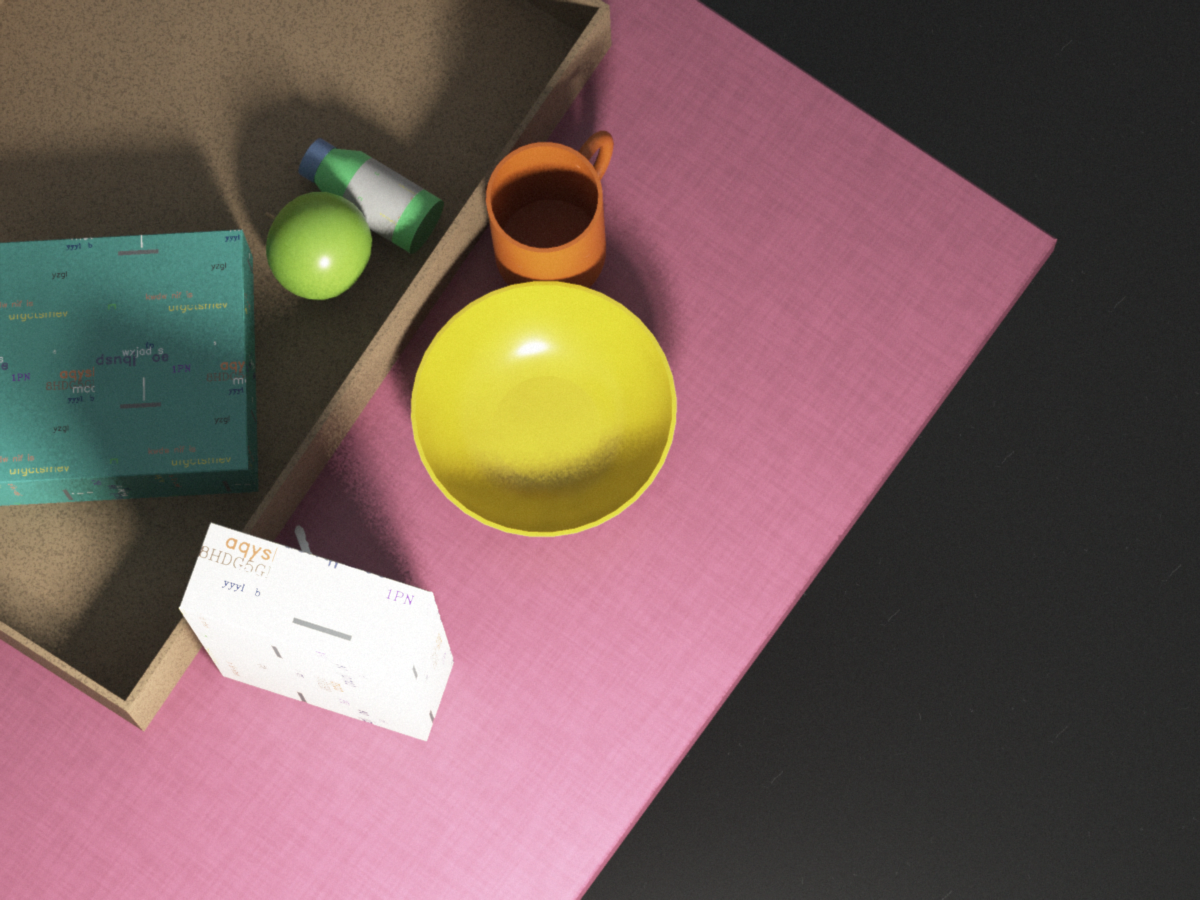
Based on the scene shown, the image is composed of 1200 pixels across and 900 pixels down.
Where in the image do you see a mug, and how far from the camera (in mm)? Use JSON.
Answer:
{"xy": [550, 212], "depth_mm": 2449}

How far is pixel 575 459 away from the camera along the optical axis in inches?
94.54

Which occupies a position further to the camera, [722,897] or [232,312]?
[722,897]

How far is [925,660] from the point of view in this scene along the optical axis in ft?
10.68

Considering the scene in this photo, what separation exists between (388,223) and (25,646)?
0.39 m

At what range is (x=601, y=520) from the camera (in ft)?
7.66

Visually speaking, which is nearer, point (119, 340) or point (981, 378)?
point (119, 340)

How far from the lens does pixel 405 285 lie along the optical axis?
8.001 ft

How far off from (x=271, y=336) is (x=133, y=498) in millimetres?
152

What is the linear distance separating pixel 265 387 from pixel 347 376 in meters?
0.10

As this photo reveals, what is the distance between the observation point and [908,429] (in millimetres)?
2406

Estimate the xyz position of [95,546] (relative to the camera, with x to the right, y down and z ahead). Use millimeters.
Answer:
(-354, 68, 2394)

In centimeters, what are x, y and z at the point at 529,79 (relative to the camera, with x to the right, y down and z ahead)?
(-5.1, -26.9, 247.8)

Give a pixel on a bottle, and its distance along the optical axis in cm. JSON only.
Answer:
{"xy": [375, 193], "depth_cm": 241.1}

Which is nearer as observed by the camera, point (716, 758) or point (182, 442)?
point (182, 442)

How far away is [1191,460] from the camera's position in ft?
10.83

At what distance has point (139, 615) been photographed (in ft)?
7.81

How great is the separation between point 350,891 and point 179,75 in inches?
23.99

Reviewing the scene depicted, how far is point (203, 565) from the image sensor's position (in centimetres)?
216.5
